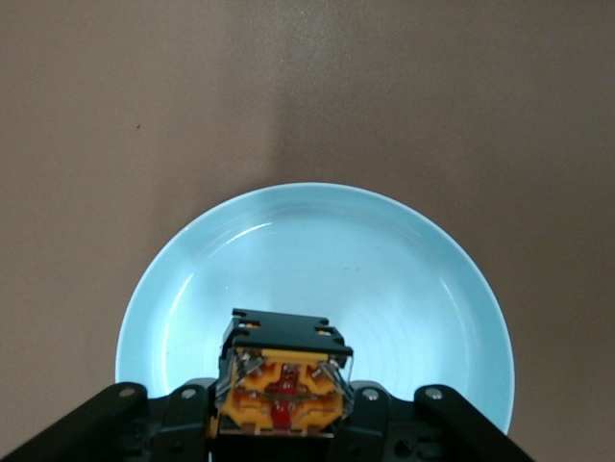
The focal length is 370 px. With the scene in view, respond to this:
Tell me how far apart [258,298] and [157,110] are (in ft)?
0.35

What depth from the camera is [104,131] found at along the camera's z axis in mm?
189

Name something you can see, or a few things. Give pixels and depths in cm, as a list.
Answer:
- orange switch [282, 378]: 9.8 cm

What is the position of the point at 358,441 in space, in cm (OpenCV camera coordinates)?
(1.2, 4.9, 8.9)

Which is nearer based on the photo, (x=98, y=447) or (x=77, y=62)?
(x=98, y=447)

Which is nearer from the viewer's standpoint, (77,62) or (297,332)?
(297,332)

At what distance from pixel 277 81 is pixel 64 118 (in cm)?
11.1

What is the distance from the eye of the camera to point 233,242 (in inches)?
7.06

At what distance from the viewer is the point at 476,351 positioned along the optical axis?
0.18 m

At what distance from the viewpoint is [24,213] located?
0.19m

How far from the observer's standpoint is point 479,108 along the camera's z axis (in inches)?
7.21

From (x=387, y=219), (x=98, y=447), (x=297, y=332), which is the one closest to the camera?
(x=98, y=447)

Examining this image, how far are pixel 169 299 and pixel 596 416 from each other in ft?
0.73

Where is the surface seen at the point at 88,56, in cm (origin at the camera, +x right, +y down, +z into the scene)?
(-11.3, -9.1, 18.8)

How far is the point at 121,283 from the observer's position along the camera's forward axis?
0.633 feet

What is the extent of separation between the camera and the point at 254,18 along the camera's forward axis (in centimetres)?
18.4

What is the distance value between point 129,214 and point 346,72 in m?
0.13

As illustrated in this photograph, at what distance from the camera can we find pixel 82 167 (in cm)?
19.1
